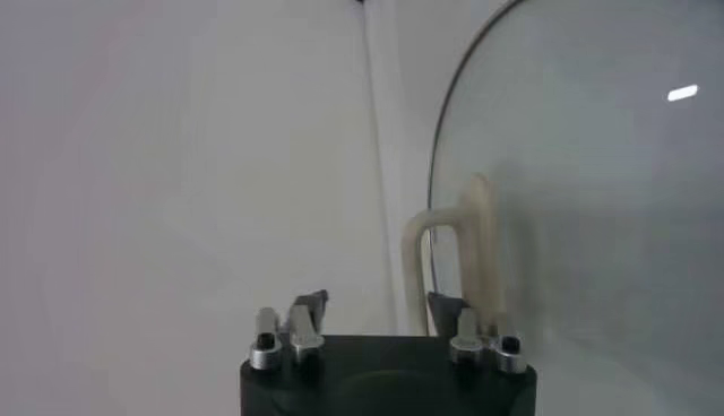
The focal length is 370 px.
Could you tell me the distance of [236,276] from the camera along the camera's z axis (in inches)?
20.62

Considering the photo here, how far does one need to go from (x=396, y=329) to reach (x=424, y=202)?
0.258 metres

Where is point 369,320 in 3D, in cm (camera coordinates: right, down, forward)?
(0.8, 16.5, 55.5)

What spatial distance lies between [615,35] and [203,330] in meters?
0.547

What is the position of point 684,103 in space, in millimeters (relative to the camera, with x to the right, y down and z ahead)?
(106, -35, 121)

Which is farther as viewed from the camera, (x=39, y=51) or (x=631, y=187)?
(x=39, y=51)

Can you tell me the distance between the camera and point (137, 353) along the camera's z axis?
50.4cm

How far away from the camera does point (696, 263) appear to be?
0.125 m

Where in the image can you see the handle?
(470,251)

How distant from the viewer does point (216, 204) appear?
519 mm

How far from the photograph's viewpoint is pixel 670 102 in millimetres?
126

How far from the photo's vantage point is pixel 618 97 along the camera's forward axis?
0.144 m

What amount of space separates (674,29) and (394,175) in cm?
34.1

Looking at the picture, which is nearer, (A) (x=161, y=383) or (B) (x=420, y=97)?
(B) (x=420, y=97)

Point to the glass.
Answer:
(600, 191)

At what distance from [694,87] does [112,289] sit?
1.981ft

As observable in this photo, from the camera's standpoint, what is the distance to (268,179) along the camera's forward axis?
530 mm

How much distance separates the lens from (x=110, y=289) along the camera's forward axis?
1.633ft

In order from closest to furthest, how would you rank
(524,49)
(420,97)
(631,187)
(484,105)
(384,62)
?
(631,187), (524,49), (484,105), (420,97), (384,62)
